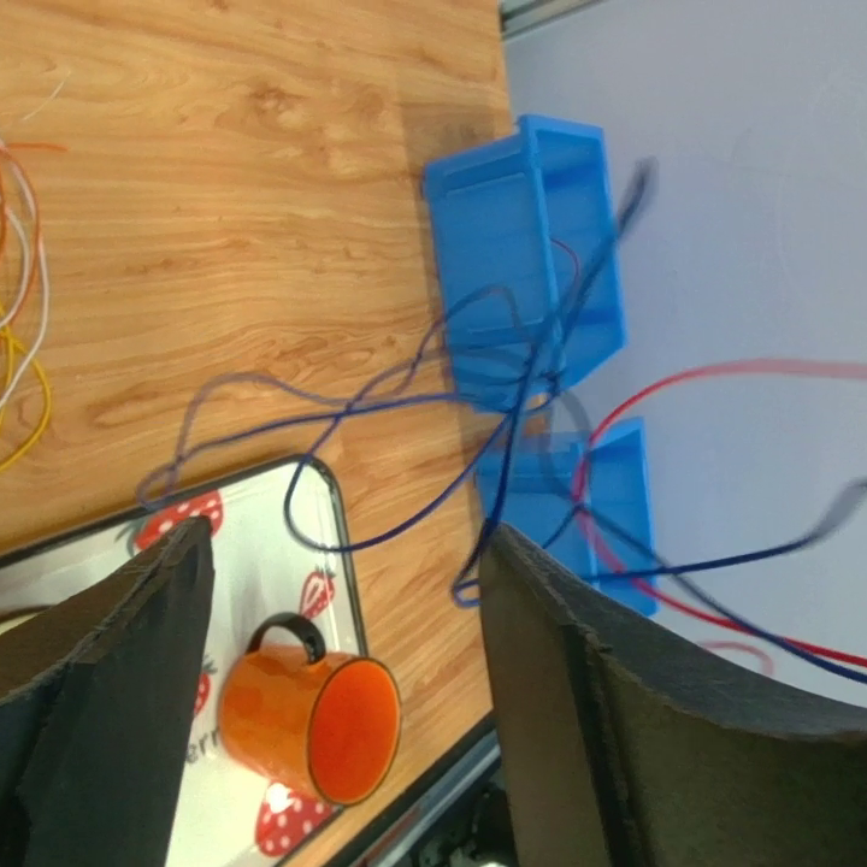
<question>is the orange mug right of your jaws? Yes or no?</question>
<answer>no</answer>
<question>Tell me: left or right, which way does the strawberry tray at (245, 823) have to move in this photo to be in line with the gripper?</question>
<answer>right</answer>
